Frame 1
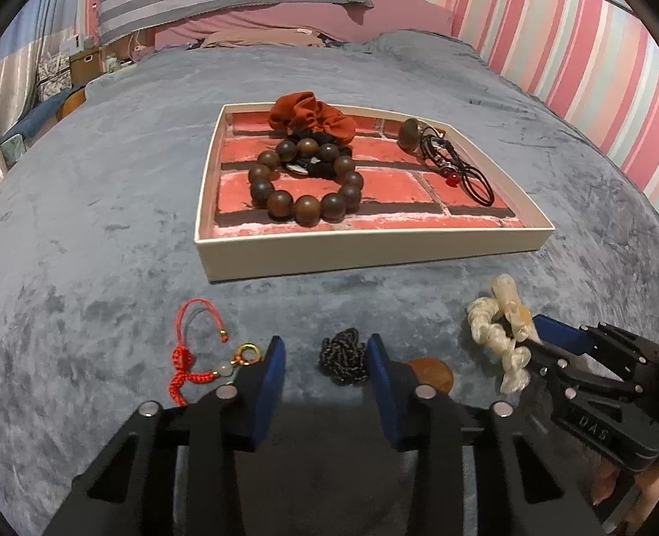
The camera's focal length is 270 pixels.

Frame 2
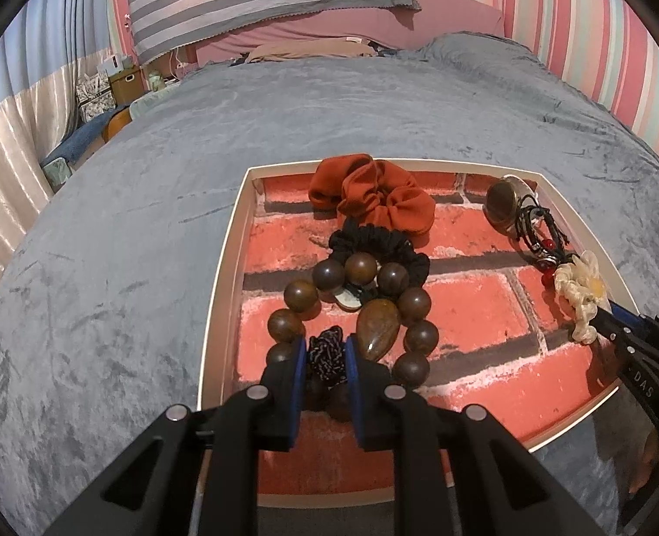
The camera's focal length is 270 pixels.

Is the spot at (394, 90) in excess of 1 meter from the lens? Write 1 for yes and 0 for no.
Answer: 0
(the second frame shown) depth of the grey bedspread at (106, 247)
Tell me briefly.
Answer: It's roughly 0.213 meters from the lens.
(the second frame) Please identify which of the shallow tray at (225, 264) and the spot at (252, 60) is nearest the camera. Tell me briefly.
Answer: The shallow tray at (225, 264), I think.
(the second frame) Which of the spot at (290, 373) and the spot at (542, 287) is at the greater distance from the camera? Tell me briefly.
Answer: My answer is the spot at (542, 287).
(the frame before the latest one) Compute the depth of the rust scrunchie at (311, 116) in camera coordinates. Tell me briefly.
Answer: Depth: 0.255 meters.
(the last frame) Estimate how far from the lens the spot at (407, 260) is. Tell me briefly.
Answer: The depth is 0.170 meters.
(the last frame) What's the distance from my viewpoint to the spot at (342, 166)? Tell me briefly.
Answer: The spot at (342, 166) sits about 0.178 meters away.
